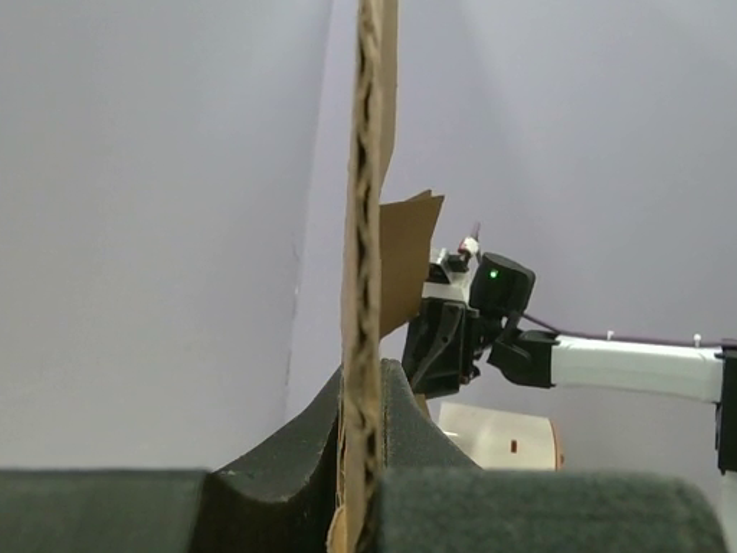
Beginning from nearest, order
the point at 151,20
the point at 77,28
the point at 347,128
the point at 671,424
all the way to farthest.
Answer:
the point at 77,28 < the point at 151,20 < the point at 671,424 < the point at 347,128

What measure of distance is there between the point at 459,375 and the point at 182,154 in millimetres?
455

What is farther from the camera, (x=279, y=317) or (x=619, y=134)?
(x=279, y=317)

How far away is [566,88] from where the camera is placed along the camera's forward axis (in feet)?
2.832

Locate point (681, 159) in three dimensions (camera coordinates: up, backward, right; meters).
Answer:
(0.173, -0.814, 0.462)

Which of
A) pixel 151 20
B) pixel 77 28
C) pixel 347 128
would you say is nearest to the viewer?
pixel 77 28

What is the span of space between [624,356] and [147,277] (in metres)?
0.588

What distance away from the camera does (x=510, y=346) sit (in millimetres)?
658

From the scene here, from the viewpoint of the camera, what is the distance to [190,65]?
28.97 inches

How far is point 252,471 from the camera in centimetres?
7.6

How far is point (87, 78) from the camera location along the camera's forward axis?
0.605m

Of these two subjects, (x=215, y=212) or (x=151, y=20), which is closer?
(x=151, y=20)

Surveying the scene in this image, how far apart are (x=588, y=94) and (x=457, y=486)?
93.0 centimetres

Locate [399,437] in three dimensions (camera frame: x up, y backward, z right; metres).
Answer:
(-0.026, -0.090, 0.005)

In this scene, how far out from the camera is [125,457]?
0.765 m

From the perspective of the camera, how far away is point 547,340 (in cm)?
64.7

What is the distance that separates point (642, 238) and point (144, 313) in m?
0.730

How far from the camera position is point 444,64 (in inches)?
36.72

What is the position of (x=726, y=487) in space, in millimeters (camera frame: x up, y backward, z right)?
(-223, -565, 379)

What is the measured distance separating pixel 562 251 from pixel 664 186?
17.7 centimetres

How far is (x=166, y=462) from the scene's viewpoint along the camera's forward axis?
0.843 metres

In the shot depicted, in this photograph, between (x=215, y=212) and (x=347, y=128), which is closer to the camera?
(x=215, y=212)

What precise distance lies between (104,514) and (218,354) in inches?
36.14
